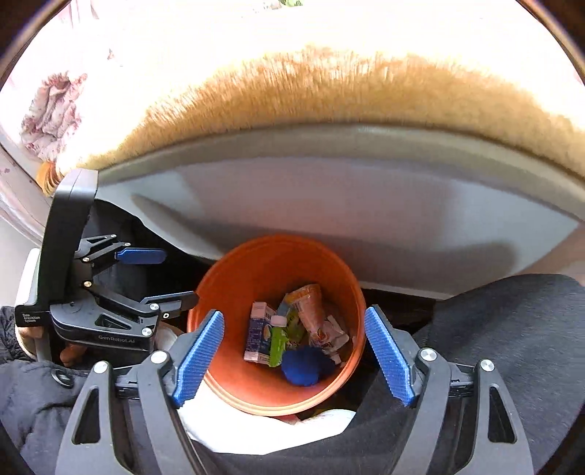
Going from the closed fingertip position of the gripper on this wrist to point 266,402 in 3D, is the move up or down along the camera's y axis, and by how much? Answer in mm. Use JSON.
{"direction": "down", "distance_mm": 165}

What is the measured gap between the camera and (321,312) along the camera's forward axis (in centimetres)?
39.6

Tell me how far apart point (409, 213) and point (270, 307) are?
1.023 ft

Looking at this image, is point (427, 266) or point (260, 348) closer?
point (427, 266)

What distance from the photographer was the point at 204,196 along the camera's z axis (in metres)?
0.26

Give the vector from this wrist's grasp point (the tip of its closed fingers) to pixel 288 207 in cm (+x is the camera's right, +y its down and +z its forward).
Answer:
(-0.8, -8.8, 11.6)

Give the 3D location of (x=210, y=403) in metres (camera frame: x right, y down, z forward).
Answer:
(-0.113, 0.200, 0.236)

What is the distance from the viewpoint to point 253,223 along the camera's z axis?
30.0 cm

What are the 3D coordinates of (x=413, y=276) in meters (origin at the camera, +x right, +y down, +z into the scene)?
(0.186, 0.035, 0.317)

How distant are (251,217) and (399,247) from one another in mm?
190

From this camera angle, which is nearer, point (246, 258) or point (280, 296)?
point (246, 258)

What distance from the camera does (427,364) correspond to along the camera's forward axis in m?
0.06

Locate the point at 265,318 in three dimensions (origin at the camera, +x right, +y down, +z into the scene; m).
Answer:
(-0.053, 0.119, 0.400)

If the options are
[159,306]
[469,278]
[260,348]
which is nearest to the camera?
[159,306]

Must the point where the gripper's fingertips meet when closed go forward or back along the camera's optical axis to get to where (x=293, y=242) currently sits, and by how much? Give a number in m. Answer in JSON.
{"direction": "forward", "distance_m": 0.164}

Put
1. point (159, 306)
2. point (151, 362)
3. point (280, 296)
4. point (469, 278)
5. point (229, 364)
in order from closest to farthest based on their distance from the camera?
point (151, 362) → point (159, 306) → point (469, 278) → point (229, 364) → point (280, 296)

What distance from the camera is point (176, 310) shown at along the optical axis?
0.536 ft

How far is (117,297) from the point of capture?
132 mm

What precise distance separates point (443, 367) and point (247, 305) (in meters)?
0.38

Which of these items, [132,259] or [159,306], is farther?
[132,259]

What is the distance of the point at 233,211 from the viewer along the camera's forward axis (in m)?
0.28

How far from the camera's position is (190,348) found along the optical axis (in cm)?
7.9

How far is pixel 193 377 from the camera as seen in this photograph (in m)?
0.07

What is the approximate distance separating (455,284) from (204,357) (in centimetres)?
36.1

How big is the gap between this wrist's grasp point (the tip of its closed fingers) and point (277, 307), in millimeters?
316

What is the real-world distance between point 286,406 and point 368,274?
241mm

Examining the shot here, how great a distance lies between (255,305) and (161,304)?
0.859 feet
